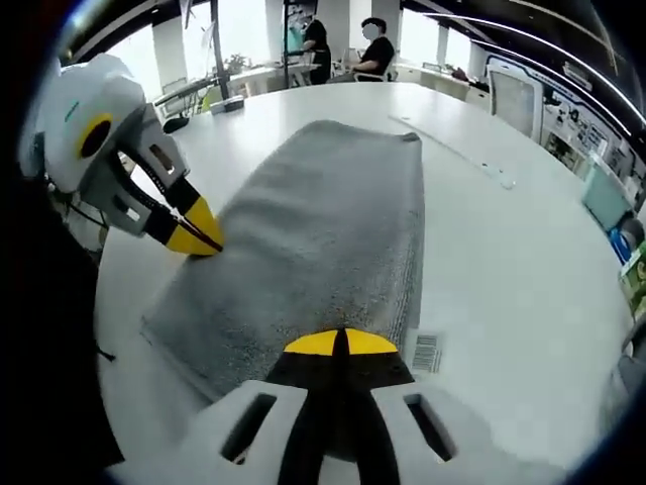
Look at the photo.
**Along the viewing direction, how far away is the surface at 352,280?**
Around 0.142 m.

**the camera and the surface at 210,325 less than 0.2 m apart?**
Yep.

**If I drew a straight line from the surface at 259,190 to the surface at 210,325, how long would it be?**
Around 0.138 m.

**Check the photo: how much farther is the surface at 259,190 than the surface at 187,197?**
Around 0.076 m.

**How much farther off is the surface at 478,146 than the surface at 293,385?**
Around 0.272 m.

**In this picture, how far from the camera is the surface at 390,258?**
Around 0.152 m.

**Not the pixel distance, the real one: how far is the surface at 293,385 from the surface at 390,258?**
Around 0.113 m.

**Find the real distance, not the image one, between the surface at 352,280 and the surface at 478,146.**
Around 0.399 m.

